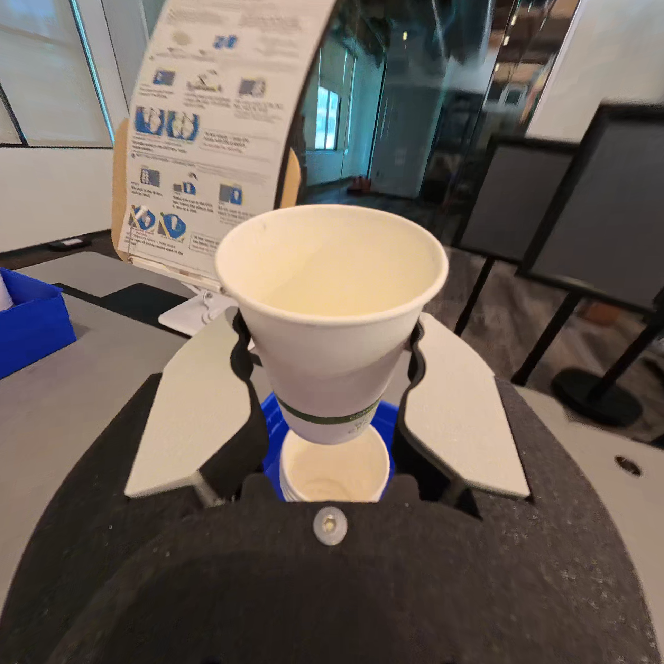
What's the extra depth of pixel (571, 348) beyond pixel (471, 361)? Answer: 1.887 m
Is the camera more than 0.1 m away from the single paper cup at (330, 323)? Write 1 for yes and 0 for no. Answer: 0
Determine whether pixel (420, 326) is located at a distance greater than 0.06 m from the camera. Write 1 for yes and 0 for no. Answer: 1
Looking from the camera, how much further away is pixel (564, 64) than pixel (75, 364)? Answer: 2.131 m
Camera-to-pixel (566, 390) range? Answer: 1.503 m
0.66 m: is pixel (214, 182) farther than that from the camera? Write 1 for yes and 0 for no. Answer: 0
Give the 3D distance separating the single paper cup at (330, 323) and pixel (75, 364). Answer: 0.570 m
